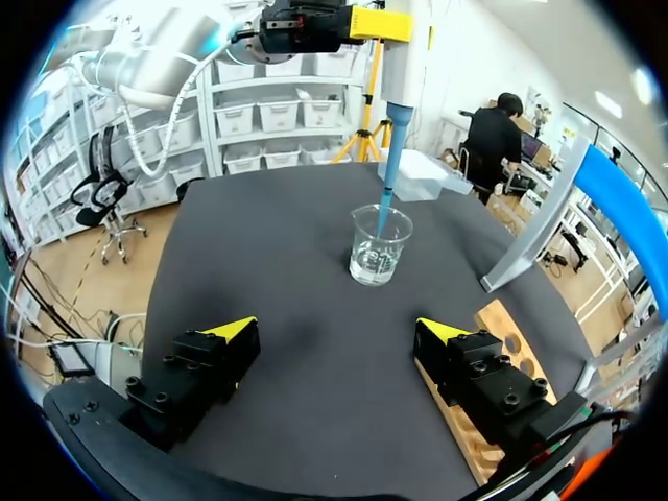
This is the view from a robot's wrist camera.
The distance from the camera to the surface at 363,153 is 65.7 inches.
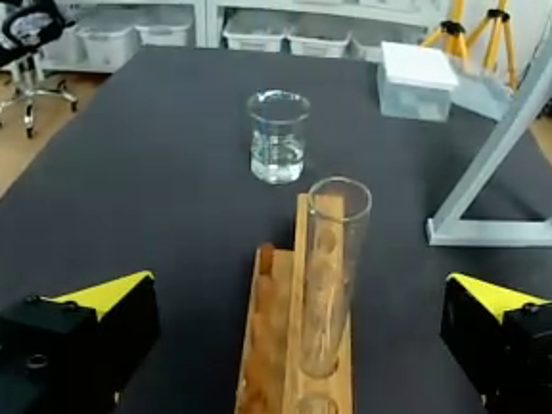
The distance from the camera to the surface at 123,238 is 14.9 inches.
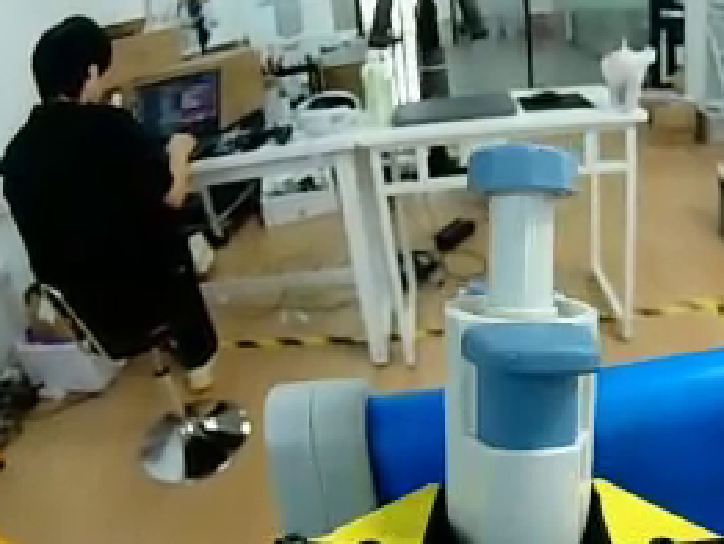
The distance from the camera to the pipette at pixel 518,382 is 3.1 inches.
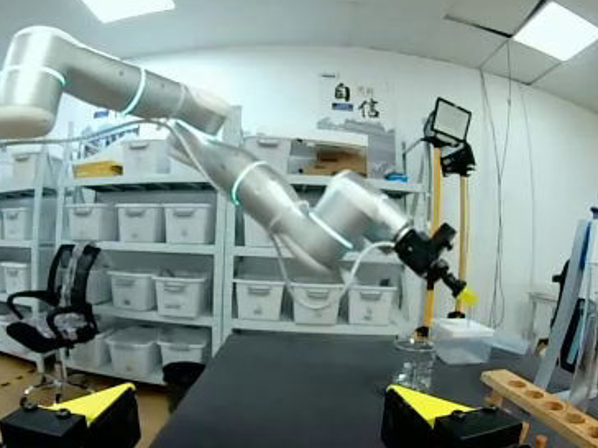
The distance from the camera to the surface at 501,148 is 99.6 inches.
